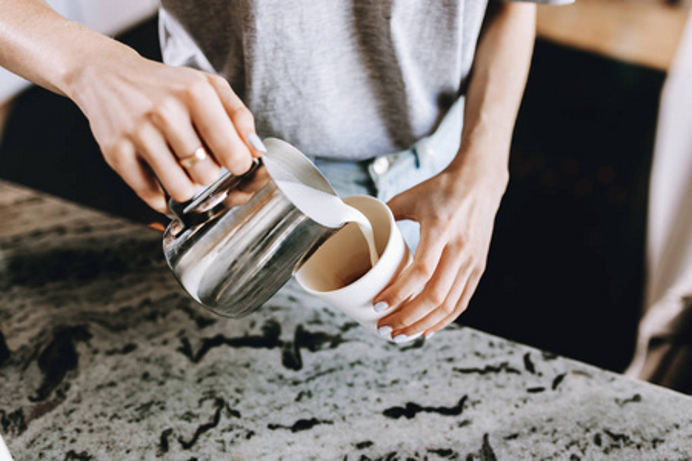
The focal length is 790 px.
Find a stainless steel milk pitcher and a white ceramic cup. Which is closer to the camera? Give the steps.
Stainless steel milk pitcher: at (245, 234), depth ≈ 42.8 cm
White ceramic cup: at (354, 265), depth ≈ 52.3 cm
Comparison: 42.8 < 52.3
Closer: stainless steel milk pitcher
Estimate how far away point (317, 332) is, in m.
0.561
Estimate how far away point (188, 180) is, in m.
0.407
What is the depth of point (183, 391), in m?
0.525
